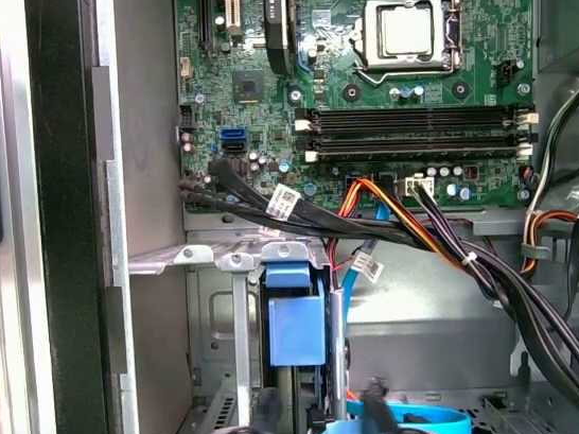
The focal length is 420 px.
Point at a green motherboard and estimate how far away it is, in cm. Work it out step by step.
Position in the image: (233, 91)
Edge pixels: (179, 94), (532, 94)
Size in pixels = 532 - 179 = 353 px
Real size ~ 24.4 cm
Depth = focal length * real size / size in pixels = 420 * 24.4 / 353 = 29.0 cm
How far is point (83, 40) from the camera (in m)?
0.14
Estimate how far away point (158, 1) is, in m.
0.26
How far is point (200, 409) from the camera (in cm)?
30.8
